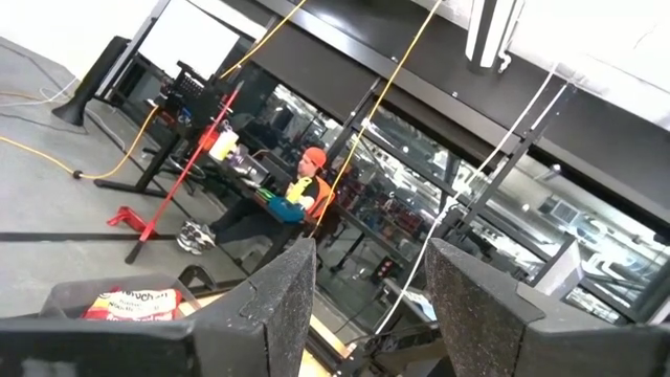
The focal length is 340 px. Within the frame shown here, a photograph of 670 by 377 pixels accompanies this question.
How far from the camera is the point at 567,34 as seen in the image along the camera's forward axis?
2.432 m

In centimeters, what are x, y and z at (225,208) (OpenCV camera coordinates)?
(-119.5, 18.0, 359.1)

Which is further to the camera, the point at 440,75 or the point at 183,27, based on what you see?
the point at 183,27

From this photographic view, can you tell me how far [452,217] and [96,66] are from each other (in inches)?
137.26

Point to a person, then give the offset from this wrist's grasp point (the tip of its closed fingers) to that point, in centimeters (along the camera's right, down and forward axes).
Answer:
(298, 194), offset (-31.3, -0.1, 250.5)

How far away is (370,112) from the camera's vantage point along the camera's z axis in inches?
132.52

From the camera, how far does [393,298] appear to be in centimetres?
130.2

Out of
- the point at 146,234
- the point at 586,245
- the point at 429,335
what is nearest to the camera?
the point at 429,335

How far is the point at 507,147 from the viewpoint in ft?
9.768

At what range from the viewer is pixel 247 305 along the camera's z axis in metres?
0.063

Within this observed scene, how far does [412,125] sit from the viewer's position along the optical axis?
3.355 meters

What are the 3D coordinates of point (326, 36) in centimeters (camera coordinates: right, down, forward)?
(-12.4, -158.5, 343.5)

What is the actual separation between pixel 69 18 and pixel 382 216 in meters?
3.755

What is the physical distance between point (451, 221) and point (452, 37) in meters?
2.473

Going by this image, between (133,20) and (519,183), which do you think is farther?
(133,20)

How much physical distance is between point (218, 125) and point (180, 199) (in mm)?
1208

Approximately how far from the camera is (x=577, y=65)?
103.59 inches

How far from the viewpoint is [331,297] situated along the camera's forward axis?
138.21 inches
